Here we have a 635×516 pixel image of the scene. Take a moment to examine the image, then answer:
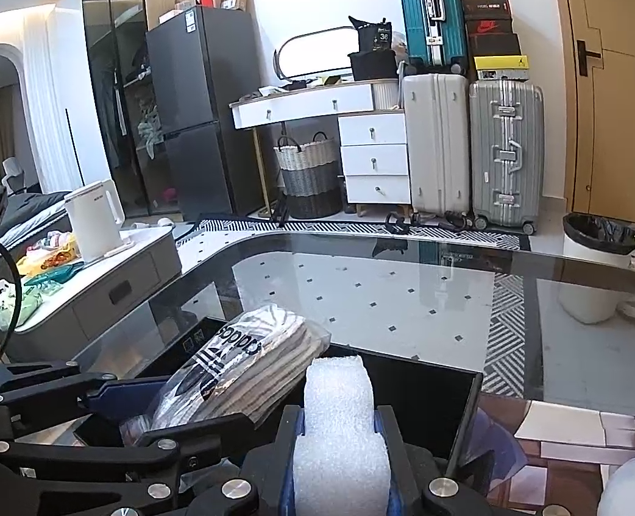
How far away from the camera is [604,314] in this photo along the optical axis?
308mm

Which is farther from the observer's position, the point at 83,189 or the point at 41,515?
the point at 83,189

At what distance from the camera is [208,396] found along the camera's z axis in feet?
0.49

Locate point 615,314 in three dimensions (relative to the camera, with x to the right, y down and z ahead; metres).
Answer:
(0.317, 0.044, 0.304)

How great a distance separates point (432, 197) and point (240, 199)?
3.867 ft

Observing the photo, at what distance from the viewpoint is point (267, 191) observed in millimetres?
2396

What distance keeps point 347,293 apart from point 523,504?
0.997 feet

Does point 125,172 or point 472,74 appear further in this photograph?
point 125,172

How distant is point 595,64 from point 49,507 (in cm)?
243.1

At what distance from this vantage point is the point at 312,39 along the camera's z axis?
205.3cm

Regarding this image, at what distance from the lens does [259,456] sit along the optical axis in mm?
84

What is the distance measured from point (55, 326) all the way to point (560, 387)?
96.4cm

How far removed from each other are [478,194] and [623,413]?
164.3 cm

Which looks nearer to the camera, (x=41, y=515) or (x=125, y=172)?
(x=41, y=515)

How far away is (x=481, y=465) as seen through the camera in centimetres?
12.5

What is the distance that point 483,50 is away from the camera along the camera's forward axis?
1.47 m

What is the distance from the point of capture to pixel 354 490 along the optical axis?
74 mm

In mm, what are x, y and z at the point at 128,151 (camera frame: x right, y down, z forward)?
(-1483, -897, 2629)

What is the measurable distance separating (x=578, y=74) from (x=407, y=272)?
2022 mm

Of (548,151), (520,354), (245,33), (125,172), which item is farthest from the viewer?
(125,172)

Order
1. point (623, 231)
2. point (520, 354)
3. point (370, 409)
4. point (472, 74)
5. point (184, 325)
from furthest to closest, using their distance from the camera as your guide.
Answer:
1. point (472, 74)
2. point (623, 231)
3. point (184, 325)
4. point (520, 354)
5. point (370, 409)

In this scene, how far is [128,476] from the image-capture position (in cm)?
9.3

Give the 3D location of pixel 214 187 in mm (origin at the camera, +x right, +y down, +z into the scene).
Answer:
(-652, -464, 2299)
